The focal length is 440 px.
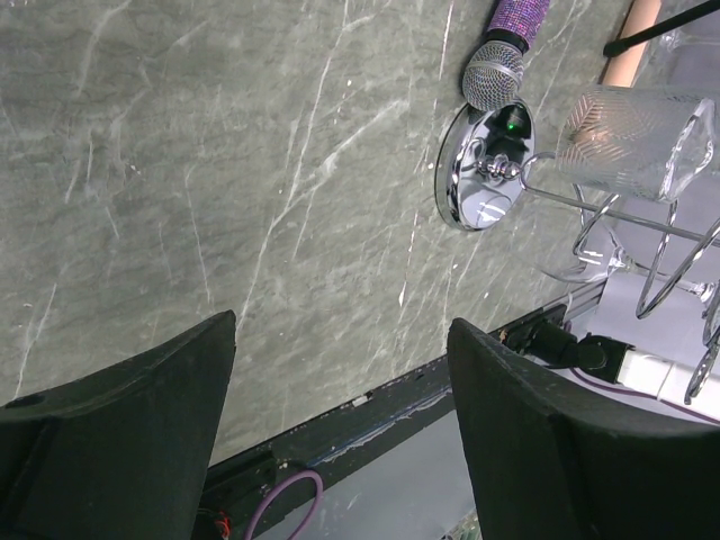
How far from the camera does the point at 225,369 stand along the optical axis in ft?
0.457

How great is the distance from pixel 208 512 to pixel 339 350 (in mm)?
183

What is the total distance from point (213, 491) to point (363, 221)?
274mm

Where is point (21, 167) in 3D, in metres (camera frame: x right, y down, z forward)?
(-0.169, -0.053, 0.219)

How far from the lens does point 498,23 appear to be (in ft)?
1.226

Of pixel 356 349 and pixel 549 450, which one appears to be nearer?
pixel 549 450

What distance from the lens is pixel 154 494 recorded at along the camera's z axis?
92 mm

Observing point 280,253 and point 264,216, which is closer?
point 264,216

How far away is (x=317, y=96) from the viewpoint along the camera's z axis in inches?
12.29

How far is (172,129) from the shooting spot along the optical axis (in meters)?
0.258

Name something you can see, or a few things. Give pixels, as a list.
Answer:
- wine glass rack [484,169]

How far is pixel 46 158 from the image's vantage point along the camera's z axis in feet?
0.735

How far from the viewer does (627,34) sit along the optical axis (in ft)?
1.783

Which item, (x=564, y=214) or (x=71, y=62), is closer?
(x=71, y=62)

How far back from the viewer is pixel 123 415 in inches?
3.12

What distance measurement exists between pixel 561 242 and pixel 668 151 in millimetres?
465

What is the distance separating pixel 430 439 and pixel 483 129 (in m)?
0.454

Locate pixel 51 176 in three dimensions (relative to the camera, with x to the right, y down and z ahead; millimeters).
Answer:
(-161, -51, 228)
